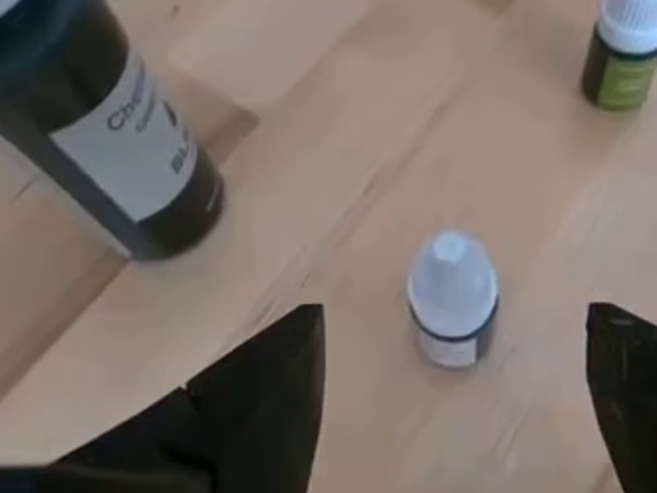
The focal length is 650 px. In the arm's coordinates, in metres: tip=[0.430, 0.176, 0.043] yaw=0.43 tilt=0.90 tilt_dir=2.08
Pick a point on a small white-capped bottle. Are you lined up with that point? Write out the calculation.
Small white-capped bottle: pixel (451, 301)
Where the gripper would land if lowered vertically: (466, 398)
Gap right in the image: about -0.002 m
Gap up in the image: about 0.008 m
Image right, in the arm's axes = (cos(yaw), sin(yaw)) = (cos(0.43), sin(0.43)) = (0.909, 0.417)
Image up, in the arm's axes = (-sin(yaw), cos(yaw)) = (-0.417, 0.909)
Move = gap right * image right + gap up * image up = -0.002 * (0.909, 0.417) + 0.008 * (-0.417, 0.909) = (-0.005, 0.006) m
Goal = tip + move = (0.430, 0.176) + (-0.005, 0.006) = (0.425, 0.182) m
Distance to move = sqrt((-0.005)^2 + 0.006^2) = 0.008 m
Lined up (within 0.02 m)? 0.008 < 0.02, so yes
